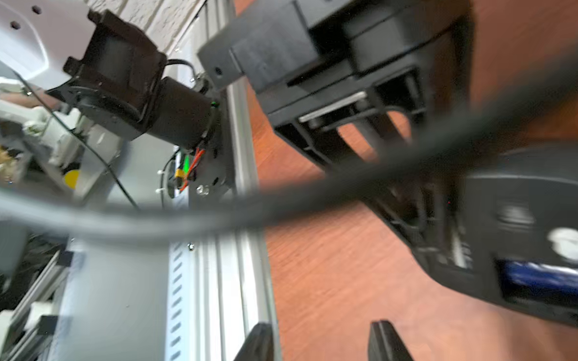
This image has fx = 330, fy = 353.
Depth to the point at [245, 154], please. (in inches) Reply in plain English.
12.6 in from the camera.
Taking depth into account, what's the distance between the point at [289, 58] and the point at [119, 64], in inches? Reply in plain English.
Estimated: 11.0 in.
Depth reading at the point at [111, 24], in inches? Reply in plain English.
Somewhere near 11.9 in.
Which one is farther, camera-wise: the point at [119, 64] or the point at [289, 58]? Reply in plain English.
It would be the point at [119, 64].
